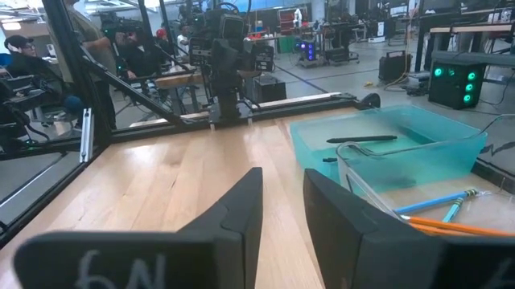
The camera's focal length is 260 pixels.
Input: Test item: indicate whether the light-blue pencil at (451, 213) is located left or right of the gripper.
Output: Right
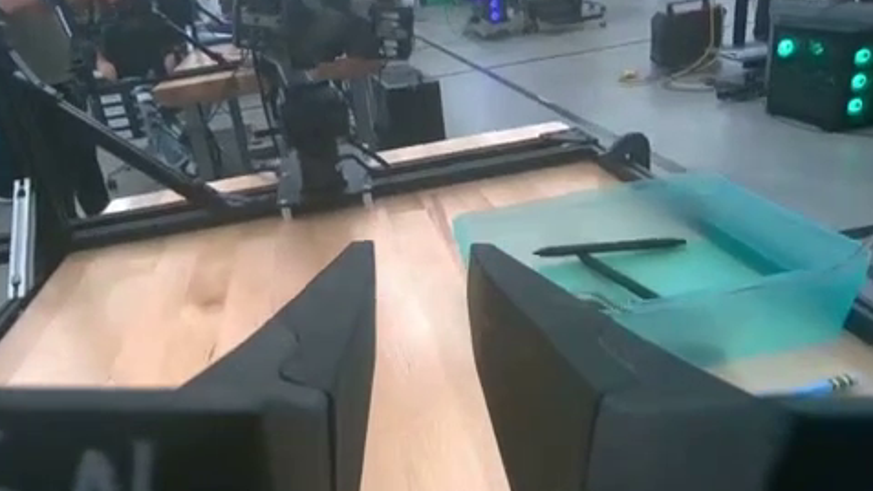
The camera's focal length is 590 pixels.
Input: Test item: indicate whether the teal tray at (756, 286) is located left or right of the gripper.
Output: Right
